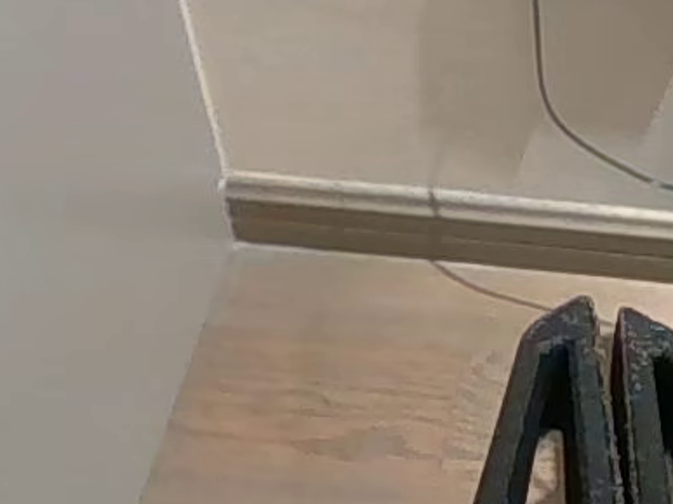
What depth does the camera see the surface at <350, 311> at (cm)? Return JSON.
Answer:
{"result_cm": 108.3}
Compare the depth of the surface at <181, 478> and the surface at <397, 252>. Which is farther? Return JSON.
Answer:
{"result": "surface at <397, 252>"}
what depth is the surface at <101, 353> at
Give it in cm. Return JSON.
Answer:
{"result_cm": 87.7}
In this picture, how far from the camera is the surface at <663, 256> (cm)? Return JSON.
Answer:
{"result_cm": 103.8}
What's the 3D distance the surface at <397, 252> to the surface at <181, 478> (cm)? Return JSON.
Answer:
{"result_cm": 30.6}
